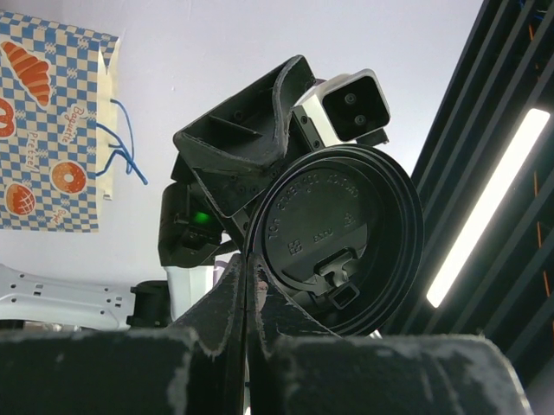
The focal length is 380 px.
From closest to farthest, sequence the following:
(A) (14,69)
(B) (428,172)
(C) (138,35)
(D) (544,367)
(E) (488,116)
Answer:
(A) (14,69) < (C) (138,35) < (D) (544,367) < (E) (488,116) < (B) (428,172)

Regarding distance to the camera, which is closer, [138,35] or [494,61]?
[138,35]

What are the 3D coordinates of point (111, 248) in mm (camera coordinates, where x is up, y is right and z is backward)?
(-92, -373, -814)

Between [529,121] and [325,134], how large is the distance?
6.391 feet

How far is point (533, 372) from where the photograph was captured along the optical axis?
6.360 ft

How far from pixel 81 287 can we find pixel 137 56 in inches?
16.05

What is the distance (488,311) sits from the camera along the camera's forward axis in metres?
2.165

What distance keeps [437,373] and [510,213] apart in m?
2.285

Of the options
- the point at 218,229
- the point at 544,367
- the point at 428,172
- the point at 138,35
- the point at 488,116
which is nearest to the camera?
the point at 218,229

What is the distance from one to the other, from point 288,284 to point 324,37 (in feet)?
2.109

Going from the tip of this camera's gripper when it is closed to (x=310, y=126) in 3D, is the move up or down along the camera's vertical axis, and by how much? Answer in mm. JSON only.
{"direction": "up", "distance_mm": 77}

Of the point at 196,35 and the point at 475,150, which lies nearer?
the point at 196,35

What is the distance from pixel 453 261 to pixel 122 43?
1.941 meters

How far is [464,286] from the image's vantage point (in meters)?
2.158

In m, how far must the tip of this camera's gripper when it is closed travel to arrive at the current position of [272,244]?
0.026

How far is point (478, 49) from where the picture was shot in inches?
84.82

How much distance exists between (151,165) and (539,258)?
1.955 m

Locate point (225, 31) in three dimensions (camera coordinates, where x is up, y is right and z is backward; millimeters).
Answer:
(315, -93, -663)

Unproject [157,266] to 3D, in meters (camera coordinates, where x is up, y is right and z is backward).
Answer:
(-0.139, -0.282, -0.859)

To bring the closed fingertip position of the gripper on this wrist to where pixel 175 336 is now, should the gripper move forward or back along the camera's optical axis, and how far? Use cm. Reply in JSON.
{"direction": "back", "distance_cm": 11.6}

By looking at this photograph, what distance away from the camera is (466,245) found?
201.5cm

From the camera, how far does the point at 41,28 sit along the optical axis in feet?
1.322

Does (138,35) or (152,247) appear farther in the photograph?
(152,247)

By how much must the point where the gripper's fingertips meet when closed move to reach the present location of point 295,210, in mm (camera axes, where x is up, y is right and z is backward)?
(18, 21, -27)

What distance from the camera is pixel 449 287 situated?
2127 mm

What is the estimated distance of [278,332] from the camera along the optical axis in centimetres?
7.2

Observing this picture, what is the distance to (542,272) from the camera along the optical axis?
1938mm
